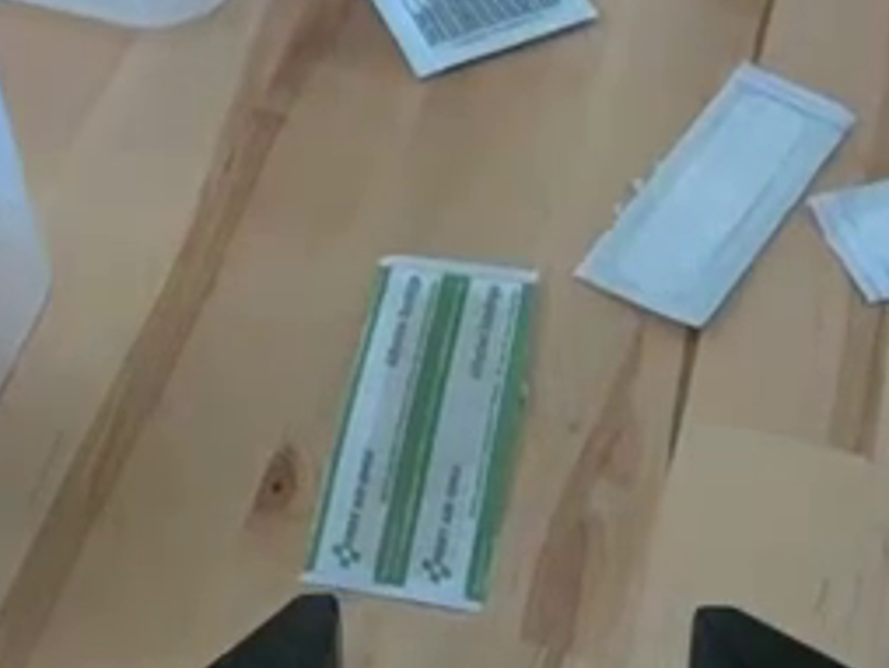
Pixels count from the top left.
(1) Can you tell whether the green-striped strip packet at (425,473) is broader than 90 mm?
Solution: No
